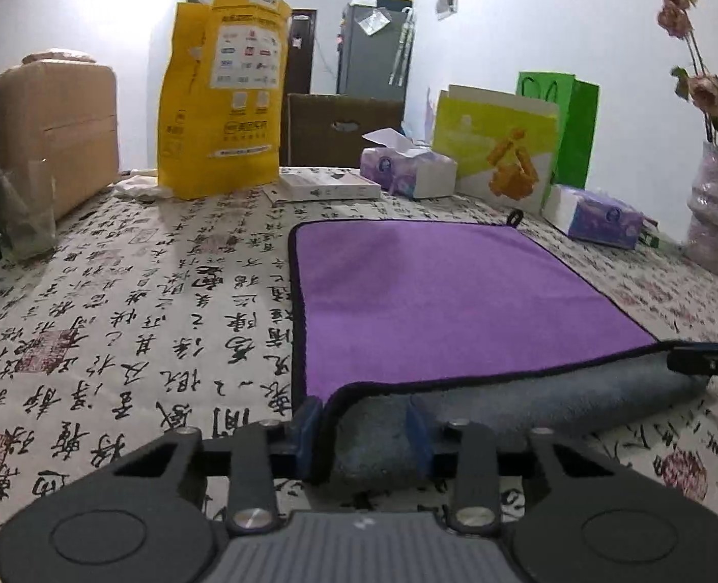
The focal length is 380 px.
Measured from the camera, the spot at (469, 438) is 0.09 m away.
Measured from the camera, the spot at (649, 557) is 0.03 m away.
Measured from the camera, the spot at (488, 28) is 1.50 m away.
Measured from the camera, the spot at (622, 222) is 0.47 m away.
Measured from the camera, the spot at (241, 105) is 0.47 m away.
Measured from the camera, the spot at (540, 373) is 0.20 m away.
